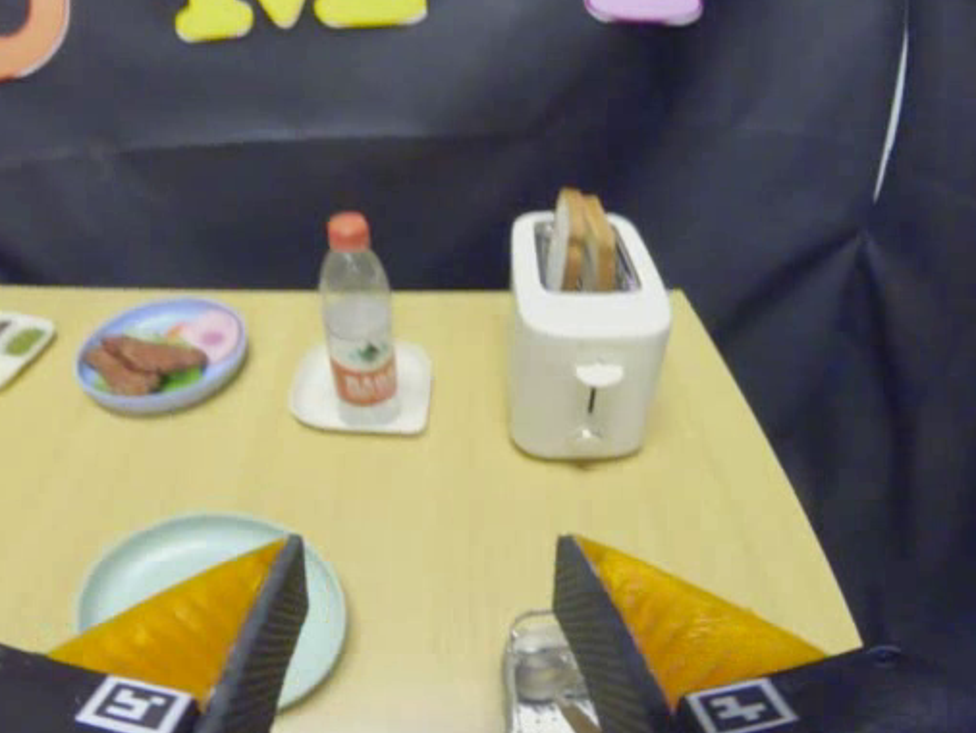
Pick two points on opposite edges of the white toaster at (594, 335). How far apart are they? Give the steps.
Physical size ≈ 12.2 cm
Opposite edges: (512, 334), (668, 337)
Size in pixels = √((668 − 512)² + (337 − 334)²) = 156 px
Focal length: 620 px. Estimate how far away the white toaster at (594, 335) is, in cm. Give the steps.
Distance from the camera = focal length × physical size / size in pixels = 620 × 12.2 / 156 = 48.5 cm
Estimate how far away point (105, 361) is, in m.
0.64
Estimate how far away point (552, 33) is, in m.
0.76
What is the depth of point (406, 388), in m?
0.63
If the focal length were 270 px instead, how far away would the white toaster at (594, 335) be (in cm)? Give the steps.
Distance from the camera = focal length × physical size / size in pixels = 270 × 12.2 / 156 = 21.1 cm
